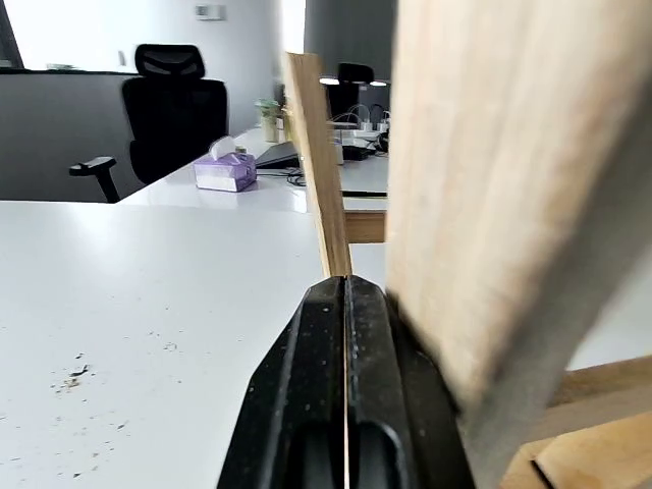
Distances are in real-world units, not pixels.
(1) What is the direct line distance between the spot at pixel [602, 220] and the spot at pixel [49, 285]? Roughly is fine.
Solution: 491mm
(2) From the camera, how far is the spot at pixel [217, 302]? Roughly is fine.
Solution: 353mm
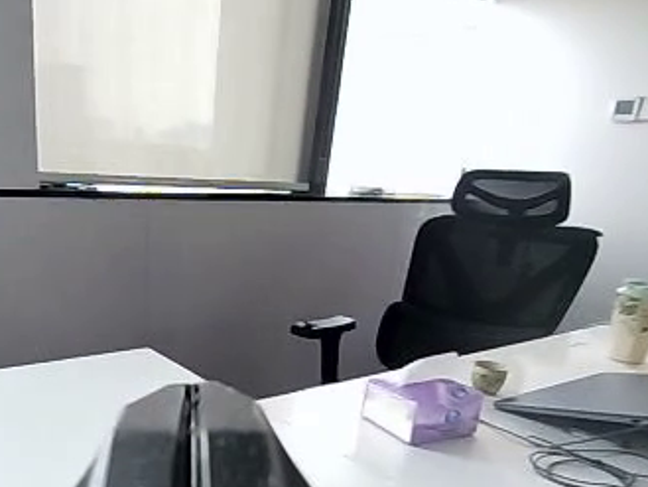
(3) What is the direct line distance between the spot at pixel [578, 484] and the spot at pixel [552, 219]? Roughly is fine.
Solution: 1224mm
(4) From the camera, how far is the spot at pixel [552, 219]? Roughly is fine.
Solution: 1858mm
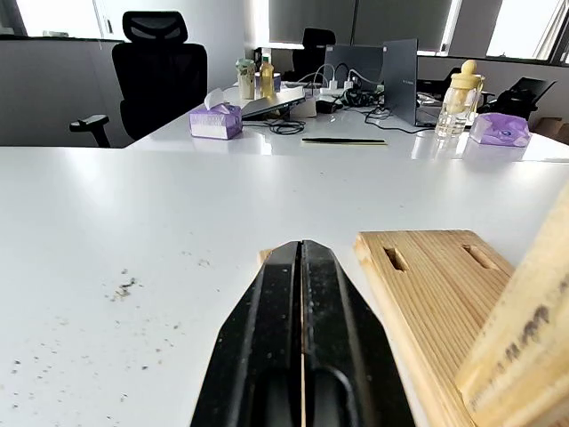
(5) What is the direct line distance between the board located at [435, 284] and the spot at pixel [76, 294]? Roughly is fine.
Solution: 323mm
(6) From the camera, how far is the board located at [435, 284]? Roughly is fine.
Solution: 241mm
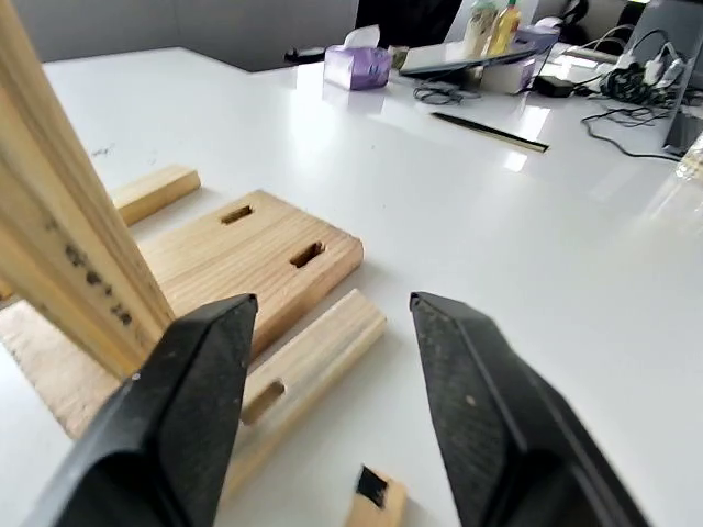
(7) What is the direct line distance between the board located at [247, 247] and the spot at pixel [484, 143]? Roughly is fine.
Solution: 493mm
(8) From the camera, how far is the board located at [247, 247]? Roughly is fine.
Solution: 280mm
